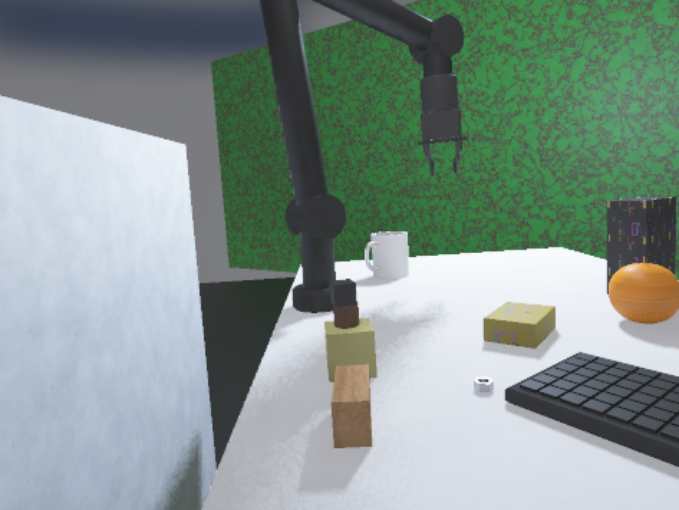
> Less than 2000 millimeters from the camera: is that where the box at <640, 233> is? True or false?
true
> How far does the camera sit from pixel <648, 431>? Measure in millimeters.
348 millimeters
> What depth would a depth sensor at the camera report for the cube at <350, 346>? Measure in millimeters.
508 millimeters
